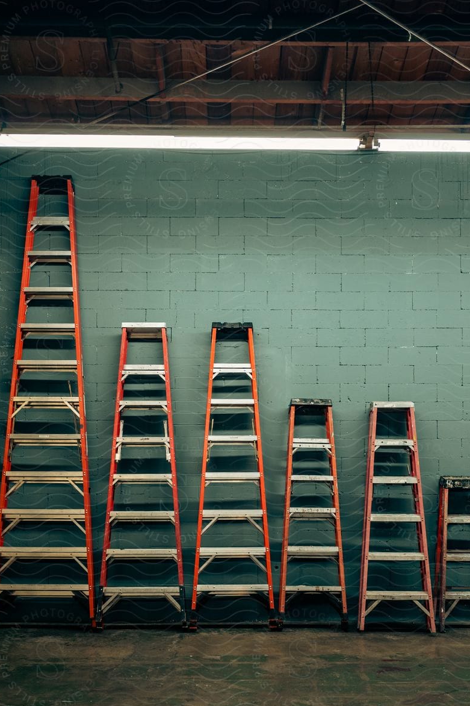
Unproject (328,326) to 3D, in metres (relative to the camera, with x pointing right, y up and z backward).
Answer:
(0.68, 0.19, -4.99)

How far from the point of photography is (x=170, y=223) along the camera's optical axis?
16.6ft

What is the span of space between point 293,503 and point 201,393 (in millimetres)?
1026

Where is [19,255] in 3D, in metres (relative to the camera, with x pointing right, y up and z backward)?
(-1.56, 0.69, -5.02)

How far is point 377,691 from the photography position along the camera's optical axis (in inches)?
135

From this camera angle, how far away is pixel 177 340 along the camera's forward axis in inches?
194

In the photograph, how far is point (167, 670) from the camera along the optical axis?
3.70 metres

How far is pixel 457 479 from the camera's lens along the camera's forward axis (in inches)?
182

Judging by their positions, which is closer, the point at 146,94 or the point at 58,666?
the point at 58,666

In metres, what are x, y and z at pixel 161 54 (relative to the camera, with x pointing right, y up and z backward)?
(-0.47, 1.89, -4.57)

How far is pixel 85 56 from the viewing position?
184 inches

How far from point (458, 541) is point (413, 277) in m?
1.94

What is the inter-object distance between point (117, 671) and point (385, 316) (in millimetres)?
3017

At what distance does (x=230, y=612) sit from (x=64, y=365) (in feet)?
6.76

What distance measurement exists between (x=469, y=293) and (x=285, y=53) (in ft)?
6.85

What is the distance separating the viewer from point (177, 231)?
504 centimetres

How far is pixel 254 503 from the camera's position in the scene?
4.75 m

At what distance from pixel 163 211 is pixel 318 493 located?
232 centimetres

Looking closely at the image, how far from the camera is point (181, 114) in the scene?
16.9 feet

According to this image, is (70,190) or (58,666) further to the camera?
(70,190)

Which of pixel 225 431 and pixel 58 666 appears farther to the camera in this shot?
pixel 225 431
